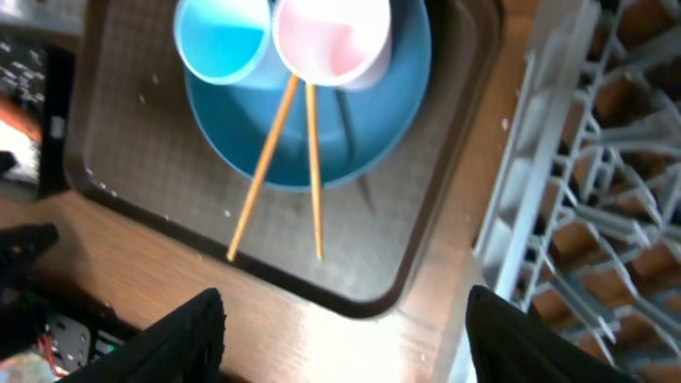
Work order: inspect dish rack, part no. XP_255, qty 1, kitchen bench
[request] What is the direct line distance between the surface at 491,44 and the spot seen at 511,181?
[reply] roughly 4.6 inches
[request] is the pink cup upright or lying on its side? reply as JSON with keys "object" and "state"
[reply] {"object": "pink cup", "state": "lying on its side"}
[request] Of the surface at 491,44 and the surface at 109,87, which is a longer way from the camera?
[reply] the surface at 109,87
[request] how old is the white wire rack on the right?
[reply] Can't tell the rack's age from a photo.
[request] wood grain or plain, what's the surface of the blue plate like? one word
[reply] plain
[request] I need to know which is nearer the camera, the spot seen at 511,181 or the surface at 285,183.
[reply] the spot seen at 511,181
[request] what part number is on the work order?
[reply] Part no. XP_255
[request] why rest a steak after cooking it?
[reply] Resting lets the juices settle back into the meat, so less runs out when you cut it.
